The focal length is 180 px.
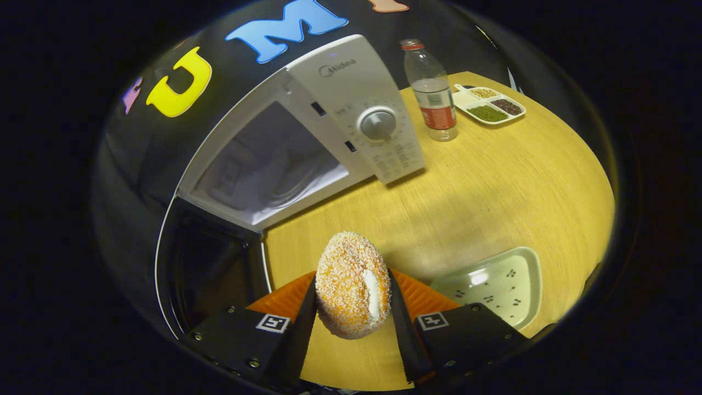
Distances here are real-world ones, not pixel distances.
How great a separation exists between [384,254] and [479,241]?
140mm

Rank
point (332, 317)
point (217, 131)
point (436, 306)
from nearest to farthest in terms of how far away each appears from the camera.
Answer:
1. point (436, 306)
2. point (332, 317)
3. point (217, 131)

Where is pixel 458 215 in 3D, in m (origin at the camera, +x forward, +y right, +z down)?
(0.223, 0.160, 0.002)

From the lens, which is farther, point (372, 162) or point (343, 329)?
point (372, 162)

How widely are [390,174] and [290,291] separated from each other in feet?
0.76

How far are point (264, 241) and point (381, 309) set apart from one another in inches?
14.17

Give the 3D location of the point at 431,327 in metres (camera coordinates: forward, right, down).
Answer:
(0.059, 0.038, 0.058)

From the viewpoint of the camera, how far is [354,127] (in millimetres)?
197

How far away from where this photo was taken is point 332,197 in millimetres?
351

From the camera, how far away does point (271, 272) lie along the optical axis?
1.114 feet

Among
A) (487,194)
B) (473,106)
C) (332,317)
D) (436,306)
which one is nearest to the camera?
(436,306)

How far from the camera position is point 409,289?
4.20 inches

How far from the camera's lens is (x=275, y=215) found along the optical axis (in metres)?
0.35

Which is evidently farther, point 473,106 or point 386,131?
point 473,106

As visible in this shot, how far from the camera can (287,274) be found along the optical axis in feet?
1.04

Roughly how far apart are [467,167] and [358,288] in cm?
27.6

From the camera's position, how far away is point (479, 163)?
23.3cm

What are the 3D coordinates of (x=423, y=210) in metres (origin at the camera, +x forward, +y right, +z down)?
(0.254, 0.115, -0.006)

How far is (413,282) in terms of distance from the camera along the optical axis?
0.382 ft

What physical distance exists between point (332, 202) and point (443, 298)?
28.5cm

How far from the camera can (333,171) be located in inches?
12.14

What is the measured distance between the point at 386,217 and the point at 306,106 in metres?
0.21

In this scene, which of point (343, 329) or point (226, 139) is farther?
point (226, 139)
